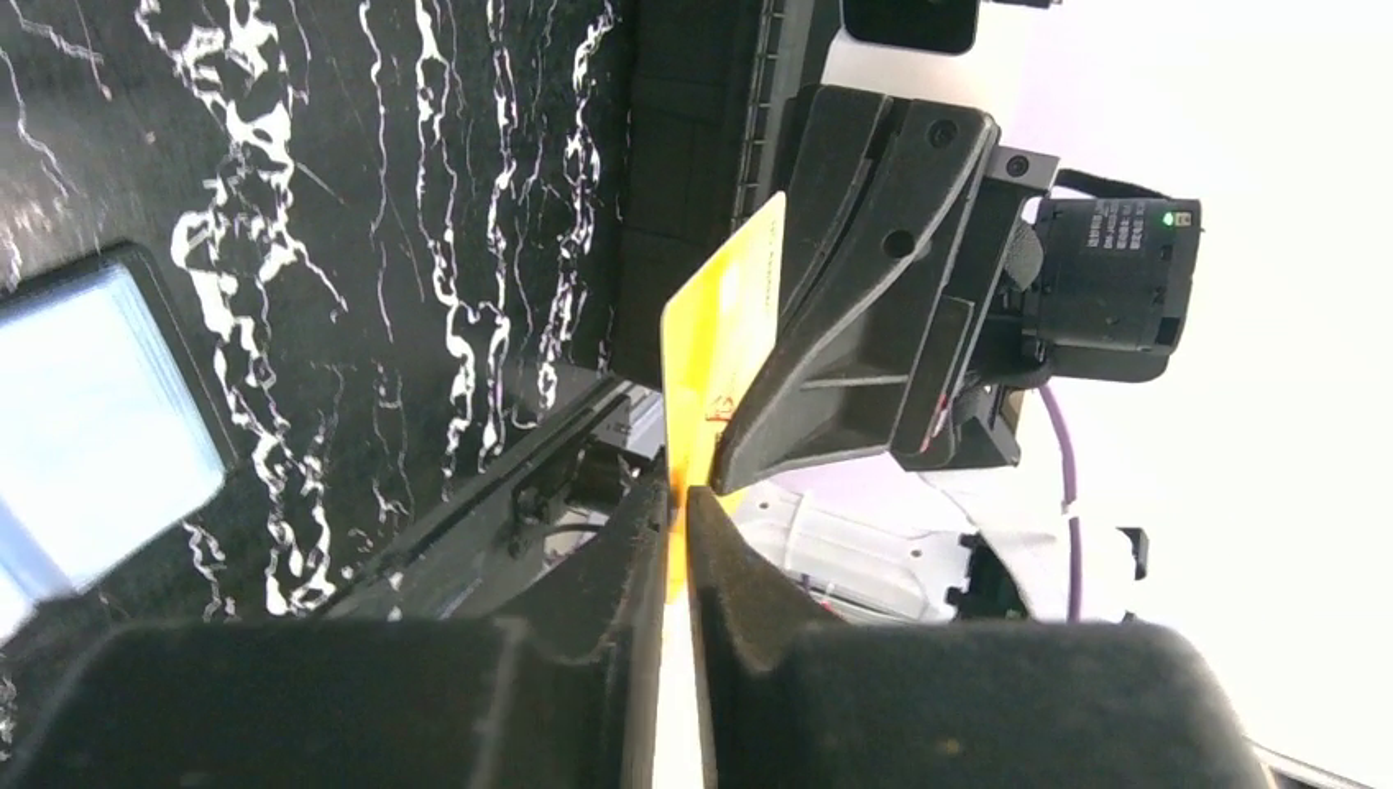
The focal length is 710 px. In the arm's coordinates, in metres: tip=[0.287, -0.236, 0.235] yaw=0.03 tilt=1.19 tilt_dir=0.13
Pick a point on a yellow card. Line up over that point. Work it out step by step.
Yellow card: at (723, 308)
Spot straight below the gripper: left of the image
Offset right in the image ≈ 0.021 m
Offset up in the image ≈ 0.033 m
Image right, in the arm's axes = (cos(yaw), sin(yaw)) = (cos(0.03), sin(0.03)) = (1.000, 0.030)
Image up, in the arm's axes = (-sin(yaw), cos(yaw)) = (-0.030, 1.000)
Move = offset right · image right + offset up · image up = 0.021 · (1.000, 0.030) + 0.033 · (-0.030, 1.000) = (0.020, 0.034) m
Goal = tip + move = (0.287, -0.236) + (0.020, 0.034) = (0.307, -0.202) m
Distance to move = √(0.020² + 0.034²) = 0.039 m
Lined up to begin with (within 0.02 m)? 0.039 ≥ 0.02, so no
